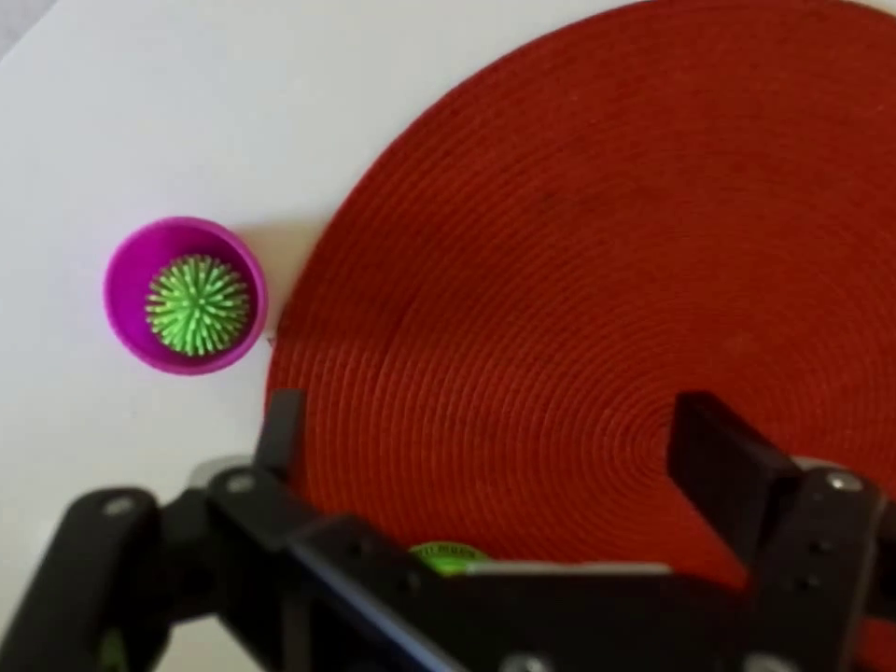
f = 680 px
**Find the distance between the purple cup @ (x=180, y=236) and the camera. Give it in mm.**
259 millimetres

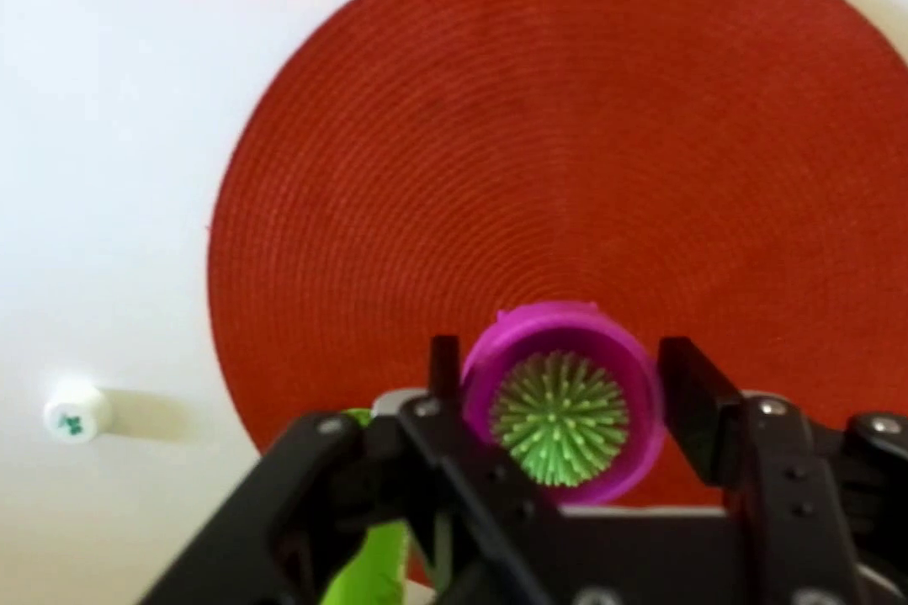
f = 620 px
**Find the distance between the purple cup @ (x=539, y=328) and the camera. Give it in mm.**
166 millimetres

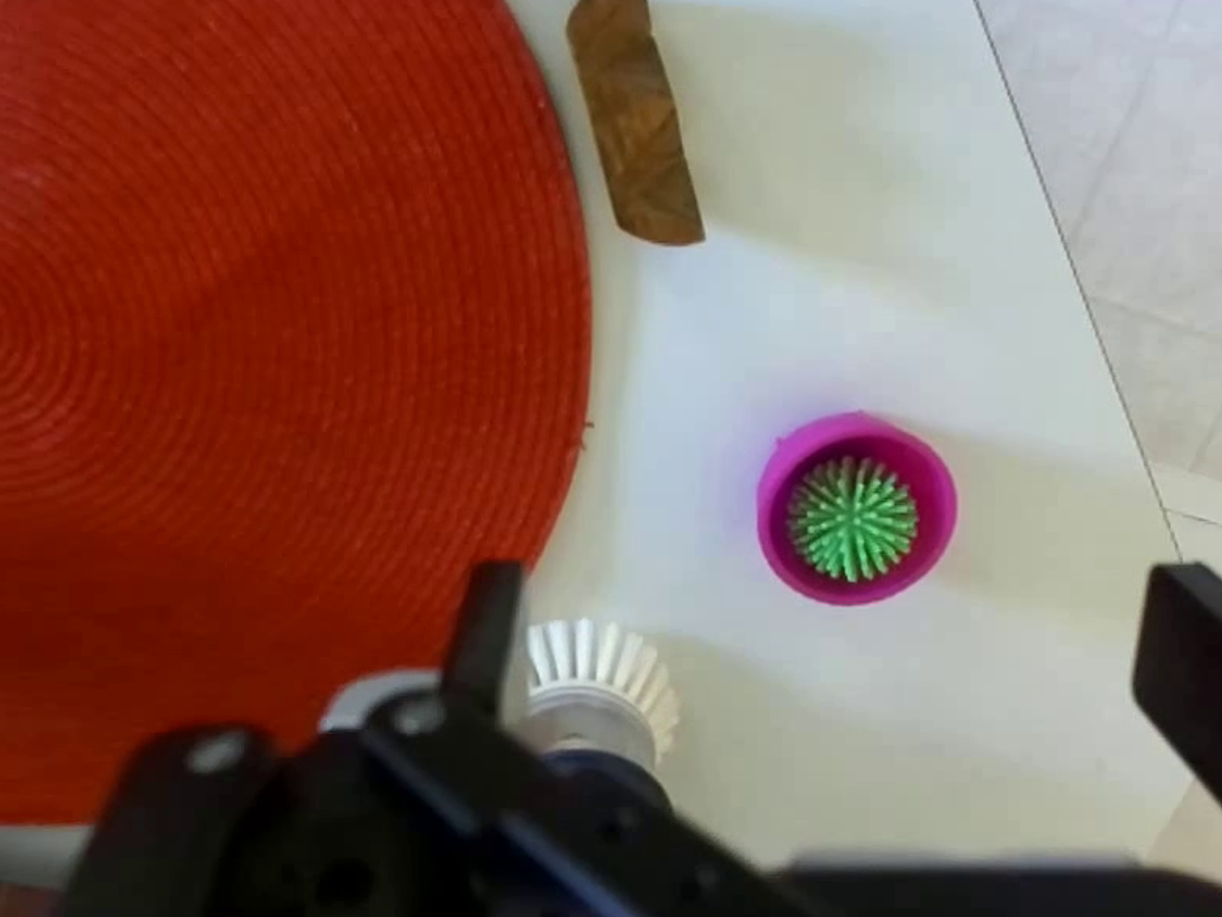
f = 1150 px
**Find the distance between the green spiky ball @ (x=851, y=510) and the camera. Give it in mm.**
355 millimetres

